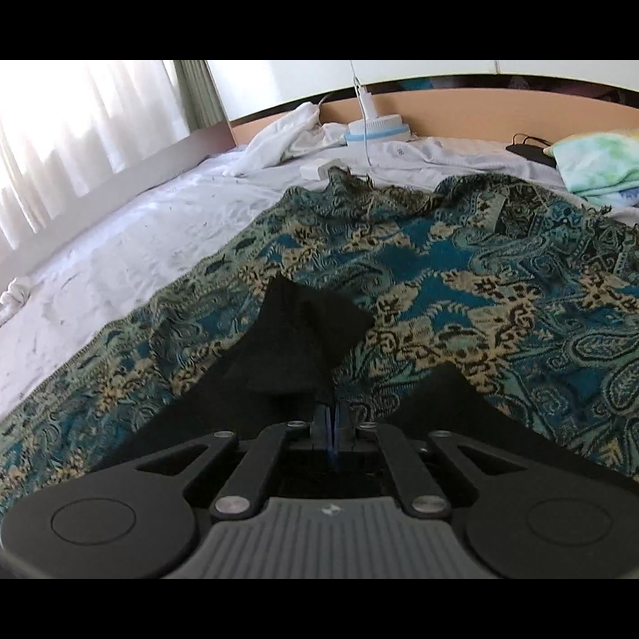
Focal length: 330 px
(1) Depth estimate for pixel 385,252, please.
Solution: 0.271 m.
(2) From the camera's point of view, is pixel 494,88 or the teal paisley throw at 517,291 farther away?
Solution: Pixel 494,88.
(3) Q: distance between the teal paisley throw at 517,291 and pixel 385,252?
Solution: 0.112 m.
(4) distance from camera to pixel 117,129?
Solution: 1.079 m.
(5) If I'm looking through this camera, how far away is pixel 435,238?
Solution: 0.279 m.
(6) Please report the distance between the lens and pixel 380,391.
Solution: 0.189 m.
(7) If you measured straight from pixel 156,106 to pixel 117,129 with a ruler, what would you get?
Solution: 0.200 m.
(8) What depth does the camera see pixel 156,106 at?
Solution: 1.134 m.
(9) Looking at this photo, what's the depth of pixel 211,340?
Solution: 0.279 m.
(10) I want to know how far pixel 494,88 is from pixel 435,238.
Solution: 0.462 m.
